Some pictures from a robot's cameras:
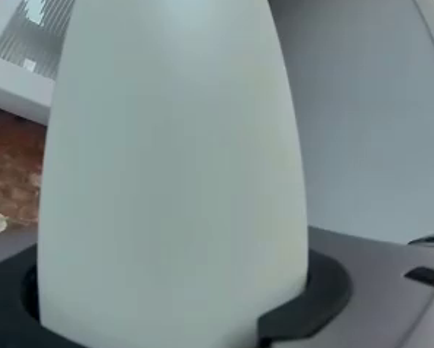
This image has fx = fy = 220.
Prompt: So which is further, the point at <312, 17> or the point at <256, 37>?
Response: the point at <312, 17>

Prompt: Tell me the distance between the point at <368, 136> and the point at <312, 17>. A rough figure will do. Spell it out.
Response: eighty-three centimetres

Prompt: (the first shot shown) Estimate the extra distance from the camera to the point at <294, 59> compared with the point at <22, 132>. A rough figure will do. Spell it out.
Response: seventy-two centimetres

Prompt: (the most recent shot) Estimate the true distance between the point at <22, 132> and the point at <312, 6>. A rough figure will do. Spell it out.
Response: one hundred seventy-three centimetres

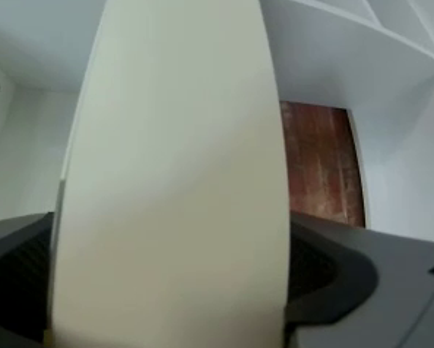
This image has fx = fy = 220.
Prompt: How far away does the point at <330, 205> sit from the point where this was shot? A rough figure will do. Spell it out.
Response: fifty-six centimetres

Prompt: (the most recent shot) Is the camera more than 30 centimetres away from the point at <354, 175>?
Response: yes

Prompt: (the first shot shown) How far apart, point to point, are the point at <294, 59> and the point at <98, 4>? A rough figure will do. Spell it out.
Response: one hundred forty-five centimetres

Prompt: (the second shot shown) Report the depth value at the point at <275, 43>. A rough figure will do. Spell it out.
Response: twenty-seven centimetres

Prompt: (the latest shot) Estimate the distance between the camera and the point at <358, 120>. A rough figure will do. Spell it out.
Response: fifty-two centimetres

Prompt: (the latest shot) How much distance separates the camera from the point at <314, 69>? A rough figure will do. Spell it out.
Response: thirty-four centimetres

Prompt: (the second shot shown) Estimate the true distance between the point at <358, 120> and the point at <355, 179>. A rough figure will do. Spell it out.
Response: seventeen centimetres

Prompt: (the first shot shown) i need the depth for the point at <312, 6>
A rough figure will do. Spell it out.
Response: one hundred seventeen centimetres

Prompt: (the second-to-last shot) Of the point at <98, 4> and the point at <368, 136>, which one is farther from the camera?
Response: the point at <368, 136>

